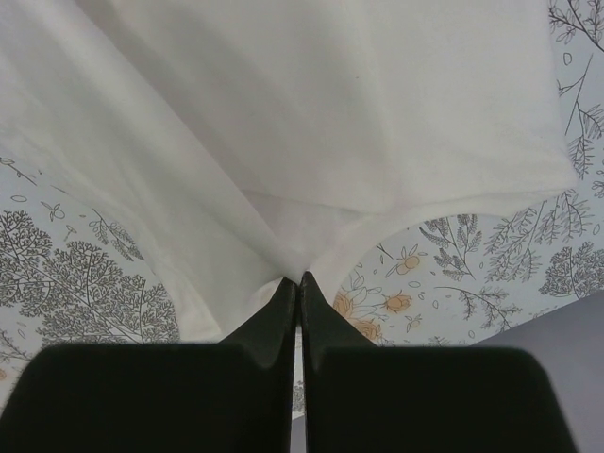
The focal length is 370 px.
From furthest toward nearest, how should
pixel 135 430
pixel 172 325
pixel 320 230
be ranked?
pixel 172 325 → pixel 320 230 → pixel 135 430

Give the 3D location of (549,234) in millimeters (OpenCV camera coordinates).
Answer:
(174, 3, 259)

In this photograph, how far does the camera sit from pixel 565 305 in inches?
12.19

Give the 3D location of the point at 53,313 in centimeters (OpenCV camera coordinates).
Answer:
(-16.6, 5.6, 24.5)

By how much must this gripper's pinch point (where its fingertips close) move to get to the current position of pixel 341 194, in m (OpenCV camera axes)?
(0.025, -0.040, 0.072)

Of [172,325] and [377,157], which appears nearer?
[377,157]

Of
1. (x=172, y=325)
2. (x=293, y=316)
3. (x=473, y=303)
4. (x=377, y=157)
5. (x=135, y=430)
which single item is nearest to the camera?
(x=135, y=430)

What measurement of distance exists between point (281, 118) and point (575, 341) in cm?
29.9

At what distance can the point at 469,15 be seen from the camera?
17.6 centimetres

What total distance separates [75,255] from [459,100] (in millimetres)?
239

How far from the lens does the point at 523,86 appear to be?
198 mm

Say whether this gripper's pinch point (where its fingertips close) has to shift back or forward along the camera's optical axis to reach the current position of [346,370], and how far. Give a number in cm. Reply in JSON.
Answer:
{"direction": "back", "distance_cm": 11.7}

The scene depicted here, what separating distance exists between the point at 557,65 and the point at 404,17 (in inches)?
3.56

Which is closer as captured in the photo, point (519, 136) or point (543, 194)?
point (519, 136)

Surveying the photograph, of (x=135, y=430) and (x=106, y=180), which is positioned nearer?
(x=135, y=430)

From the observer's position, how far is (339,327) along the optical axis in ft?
0.29

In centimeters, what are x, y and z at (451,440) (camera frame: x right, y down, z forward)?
(1.2, 1.6, 2.9)

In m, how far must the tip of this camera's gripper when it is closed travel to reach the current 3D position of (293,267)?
0.02

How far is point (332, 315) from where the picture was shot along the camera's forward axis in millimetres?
97

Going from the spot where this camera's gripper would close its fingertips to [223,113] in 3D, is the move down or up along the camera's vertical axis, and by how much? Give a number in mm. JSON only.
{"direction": "up", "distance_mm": 78}

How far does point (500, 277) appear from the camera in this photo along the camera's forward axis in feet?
0.91

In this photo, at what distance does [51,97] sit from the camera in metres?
0.17

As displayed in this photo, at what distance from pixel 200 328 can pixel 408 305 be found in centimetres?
15.4

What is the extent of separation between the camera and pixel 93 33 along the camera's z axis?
0.490ft

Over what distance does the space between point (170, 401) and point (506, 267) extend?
29.0 cm

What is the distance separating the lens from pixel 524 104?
0.20m

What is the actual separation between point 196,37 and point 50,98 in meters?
0.07
